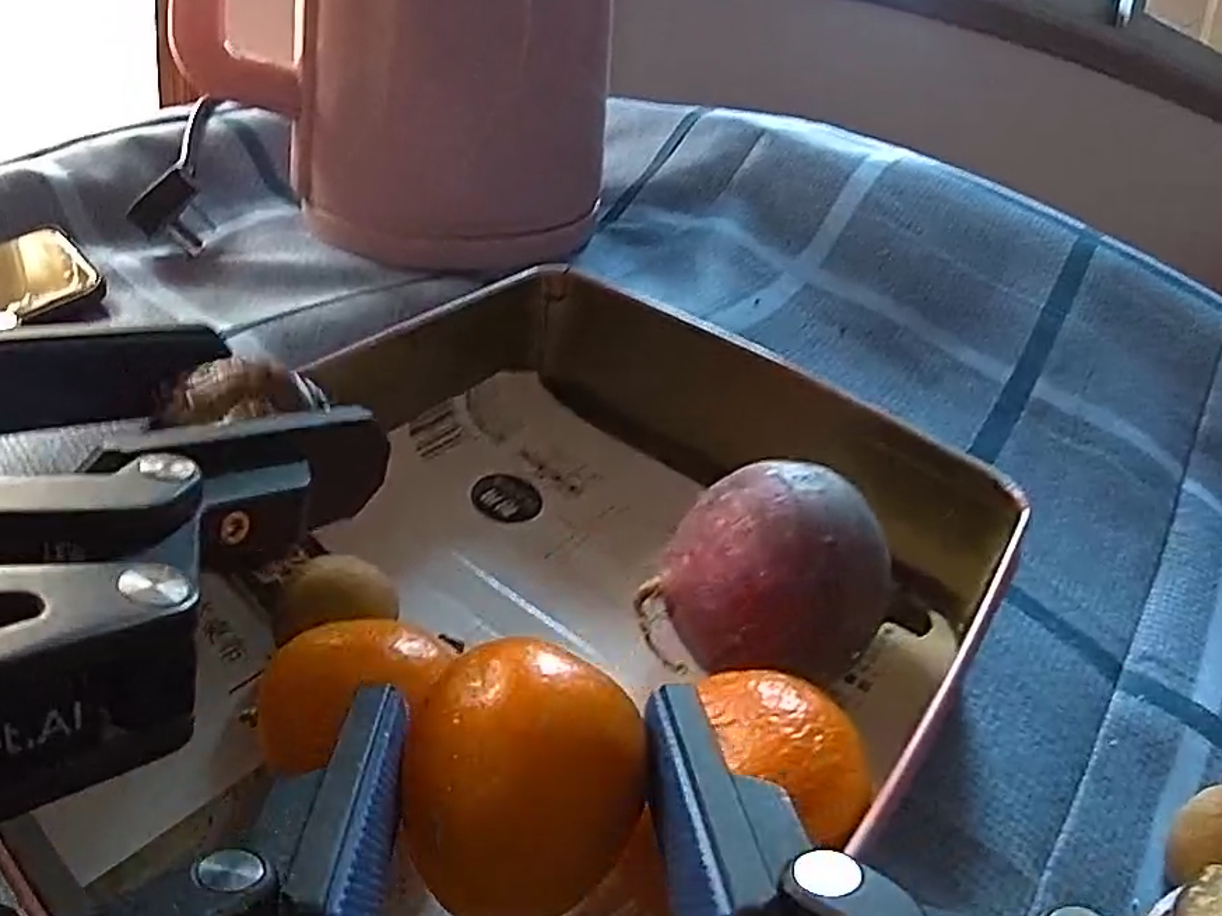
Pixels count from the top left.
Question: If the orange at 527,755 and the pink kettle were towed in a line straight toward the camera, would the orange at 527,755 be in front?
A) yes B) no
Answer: A

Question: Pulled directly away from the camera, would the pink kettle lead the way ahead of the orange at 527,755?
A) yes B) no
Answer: A

